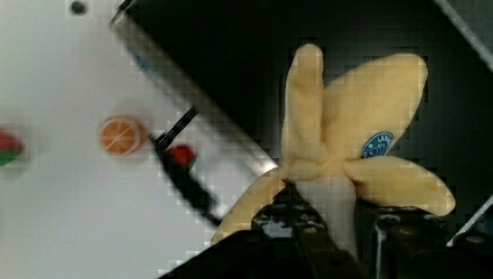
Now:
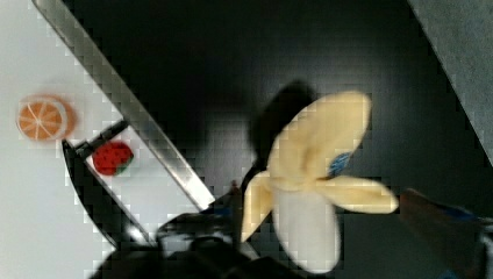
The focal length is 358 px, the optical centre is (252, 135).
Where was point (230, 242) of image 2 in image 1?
on the gripper
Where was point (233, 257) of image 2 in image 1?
on the gripper
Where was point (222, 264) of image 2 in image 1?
on the gripper
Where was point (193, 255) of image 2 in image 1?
on the gripper
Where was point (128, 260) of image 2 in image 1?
on the gripper
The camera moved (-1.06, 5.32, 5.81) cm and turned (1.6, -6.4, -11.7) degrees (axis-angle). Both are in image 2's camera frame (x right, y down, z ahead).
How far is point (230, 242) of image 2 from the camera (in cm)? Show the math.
Match in image 1: it moves with the camera, so can't triangulate
Depth ~ 10.9 cm
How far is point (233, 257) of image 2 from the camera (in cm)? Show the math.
Match in image 1: it moves with the camera, so can't triangulate
Depth ~ 9.8 cm
